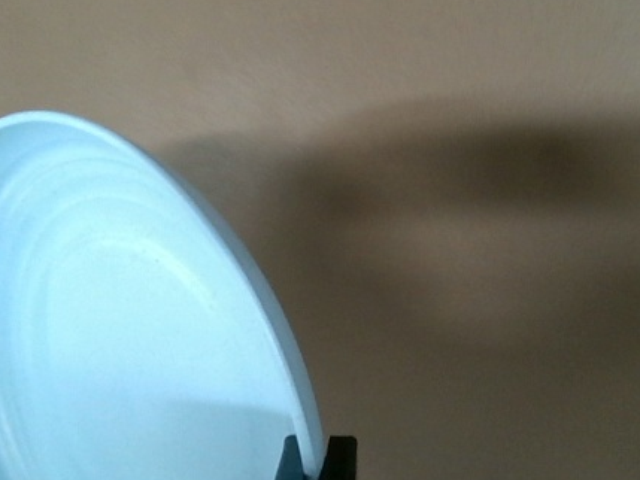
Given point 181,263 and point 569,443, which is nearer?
point 181,263

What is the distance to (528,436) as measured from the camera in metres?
0.226

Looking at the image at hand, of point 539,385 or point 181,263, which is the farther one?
point 539,385

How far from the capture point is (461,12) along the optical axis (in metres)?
0.205

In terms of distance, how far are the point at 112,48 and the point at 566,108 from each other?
230 mm

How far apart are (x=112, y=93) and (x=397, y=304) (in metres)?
0.191

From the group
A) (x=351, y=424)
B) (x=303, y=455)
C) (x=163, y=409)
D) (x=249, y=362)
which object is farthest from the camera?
(x=351, y=424)

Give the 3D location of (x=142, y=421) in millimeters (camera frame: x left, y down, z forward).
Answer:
(65, 66, 213)

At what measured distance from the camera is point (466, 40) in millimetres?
206

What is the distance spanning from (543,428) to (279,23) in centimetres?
19.9

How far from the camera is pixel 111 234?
7.81 inches

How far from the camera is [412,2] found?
0.214 meters

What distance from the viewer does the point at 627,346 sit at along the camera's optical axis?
0.648 feet

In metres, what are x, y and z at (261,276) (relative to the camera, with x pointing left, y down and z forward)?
(0.015, 0.009, 0.148)

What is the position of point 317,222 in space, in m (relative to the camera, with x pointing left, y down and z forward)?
(0.001, -0.008, 0.261)

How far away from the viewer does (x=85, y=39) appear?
318mm

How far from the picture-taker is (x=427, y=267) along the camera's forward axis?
9.23 inches

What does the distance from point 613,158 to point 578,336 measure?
0.216ft

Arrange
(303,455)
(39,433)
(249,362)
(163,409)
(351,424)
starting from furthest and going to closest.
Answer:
(351,424), (39,433), (163,409), (249,362), (303,455)

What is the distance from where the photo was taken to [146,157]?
0.151 m

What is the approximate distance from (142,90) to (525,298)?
0.215 m

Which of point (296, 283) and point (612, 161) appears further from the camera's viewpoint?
point (296, 283)

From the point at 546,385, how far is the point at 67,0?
30.6 centimetres
